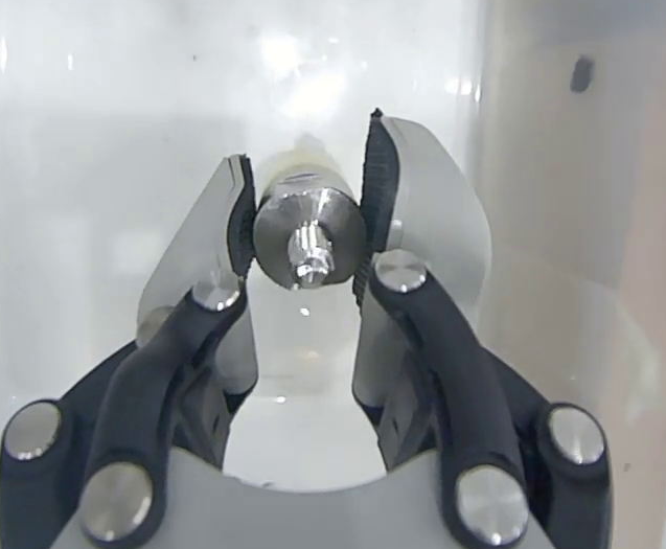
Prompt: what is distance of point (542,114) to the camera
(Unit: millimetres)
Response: around 146 millimetres

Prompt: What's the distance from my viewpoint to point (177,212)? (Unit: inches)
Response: around 7.0 inches

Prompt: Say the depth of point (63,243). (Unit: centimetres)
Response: around 17.6 centimetres

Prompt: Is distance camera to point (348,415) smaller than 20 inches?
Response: yep

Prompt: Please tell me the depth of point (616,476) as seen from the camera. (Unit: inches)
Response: around 5.1 inches

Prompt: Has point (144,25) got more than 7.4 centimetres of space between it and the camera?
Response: yep

